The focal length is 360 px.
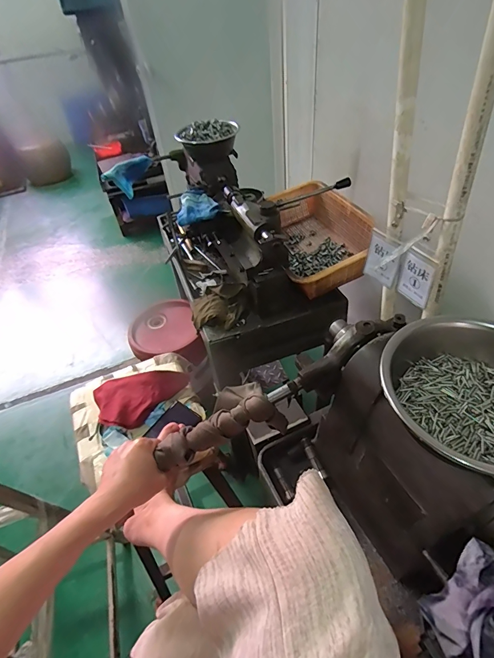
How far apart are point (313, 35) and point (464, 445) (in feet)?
4.105

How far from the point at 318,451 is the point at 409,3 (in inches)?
24.97

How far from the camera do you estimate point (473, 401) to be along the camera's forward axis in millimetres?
390

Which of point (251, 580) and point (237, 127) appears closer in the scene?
point (251, 580)

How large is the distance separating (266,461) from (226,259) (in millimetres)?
690

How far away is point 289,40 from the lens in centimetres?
122.2

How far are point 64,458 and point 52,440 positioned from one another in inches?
5.77

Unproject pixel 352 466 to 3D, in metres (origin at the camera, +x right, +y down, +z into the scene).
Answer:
(0.157, 0.204, 0.540)

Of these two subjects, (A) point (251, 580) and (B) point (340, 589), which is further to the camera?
(A) point (251, 580)

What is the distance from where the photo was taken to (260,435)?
68.1 centimetres

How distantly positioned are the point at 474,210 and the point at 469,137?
1.291 feet

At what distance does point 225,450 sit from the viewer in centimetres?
136.9

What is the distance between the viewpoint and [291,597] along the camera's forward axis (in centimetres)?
29.2

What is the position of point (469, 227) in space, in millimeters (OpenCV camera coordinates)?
(475, -217, 779)

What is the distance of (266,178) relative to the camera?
6.924 ft

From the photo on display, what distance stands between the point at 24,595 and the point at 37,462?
55.27 inches

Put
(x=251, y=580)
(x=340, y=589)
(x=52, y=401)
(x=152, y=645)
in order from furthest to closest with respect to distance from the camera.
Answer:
(x=52, y=401)
(x=152, y=645)
(x=251, y=580)
(x=340, y=589)

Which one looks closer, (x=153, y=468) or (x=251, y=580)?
(x=251, y=580)

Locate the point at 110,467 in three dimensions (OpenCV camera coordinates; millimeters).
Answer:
(-163, 166, 436)

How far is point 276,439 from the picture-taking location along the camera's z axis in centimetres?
66.8

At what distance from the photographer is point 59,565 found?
1.152 feet

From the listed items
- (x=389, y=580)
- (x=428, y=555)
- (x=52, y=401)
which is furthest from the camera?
(x=52, y=401)

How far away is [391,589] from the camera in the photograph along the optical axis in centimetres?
52.0
